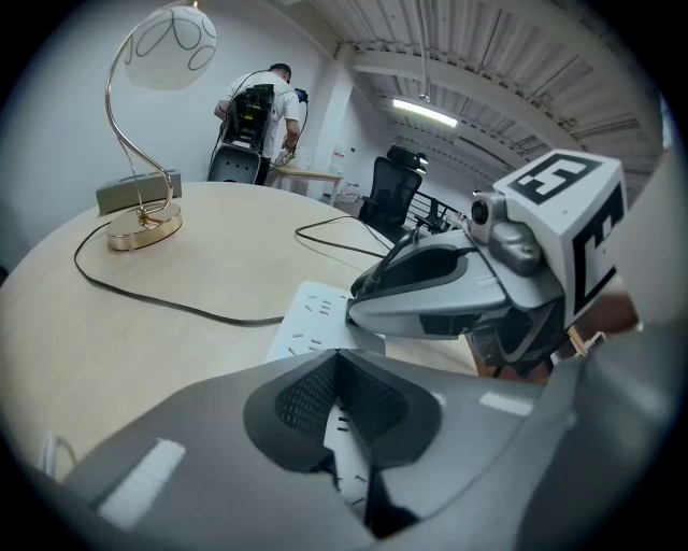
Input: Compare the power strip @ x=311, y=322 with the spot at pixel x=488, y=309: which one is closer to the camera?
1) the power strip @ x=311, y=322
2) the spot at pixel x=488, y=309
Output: 2
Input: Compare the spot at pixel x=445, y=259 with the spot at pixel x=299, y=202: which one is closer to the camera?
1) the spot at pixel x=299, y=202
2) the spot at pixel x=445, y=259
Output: 2
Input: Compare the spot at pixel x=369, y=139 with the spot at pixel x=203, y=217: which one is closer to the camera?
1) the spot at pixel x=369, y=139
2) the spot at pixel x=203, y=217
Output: 2
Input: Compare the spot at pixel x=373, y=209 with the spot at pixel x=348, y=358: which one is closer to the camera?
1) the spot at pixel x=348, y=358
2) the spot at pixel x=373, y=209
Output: 1
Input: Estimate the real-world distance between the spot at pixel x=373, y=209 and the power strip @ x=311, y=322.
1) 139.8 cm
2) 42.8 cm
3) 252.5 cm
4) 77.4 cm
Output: 1
